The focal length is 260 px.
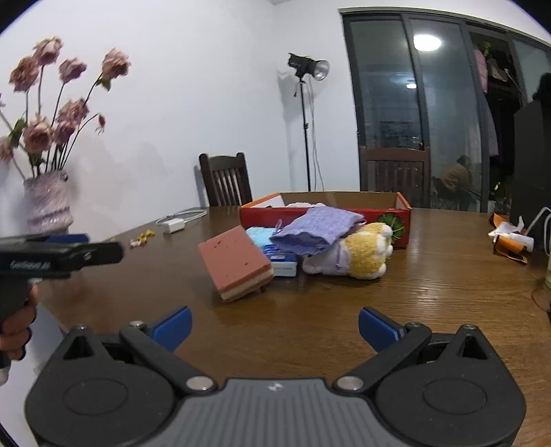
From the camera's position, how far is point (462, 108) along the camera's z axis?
4.858 ft

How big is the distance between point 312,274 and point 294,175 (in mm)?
1917

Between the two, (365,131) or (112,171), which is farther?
(365,131)

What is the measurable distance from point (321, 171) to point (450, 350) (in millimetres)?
2121

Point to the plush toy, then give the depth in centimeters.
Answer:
(354, 258), 30.5 centimeters

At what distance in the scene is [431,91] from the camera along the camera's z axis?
154.9 centimetres

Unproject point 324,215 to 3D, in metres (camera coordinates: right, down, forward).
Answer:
(0.067, -0.046, 0.346)

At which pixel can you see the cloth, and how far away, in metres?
(320, 226), 0.315 metres

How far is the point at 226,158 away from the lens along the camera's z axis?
123.4cm

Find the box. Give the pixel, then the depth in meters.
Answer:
(401, 213), 0.393 meters

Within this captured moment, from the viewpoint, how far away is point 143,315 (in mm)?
279

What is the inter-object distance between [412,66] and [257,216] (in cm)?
216.9

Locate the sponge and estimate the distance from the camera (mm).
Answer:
[238,263], 305 mm

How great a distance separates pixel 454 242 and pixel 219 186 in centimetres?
99.1

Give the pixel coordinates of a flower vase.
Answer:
[48, 206]

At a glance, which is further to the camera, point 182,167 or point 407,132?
point 407,132

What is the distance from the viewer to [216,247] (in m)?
0.335

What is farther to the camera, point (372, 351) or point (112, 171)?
point (112, 171)

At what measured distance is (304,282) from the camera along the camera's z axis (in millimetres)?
335

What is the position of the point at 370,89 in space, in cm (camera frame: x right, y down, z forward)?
(80.1, -135.0, 176.3)

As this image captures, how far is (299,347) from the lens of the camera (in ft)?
0.710

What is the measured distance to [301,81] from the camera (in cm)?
166.9
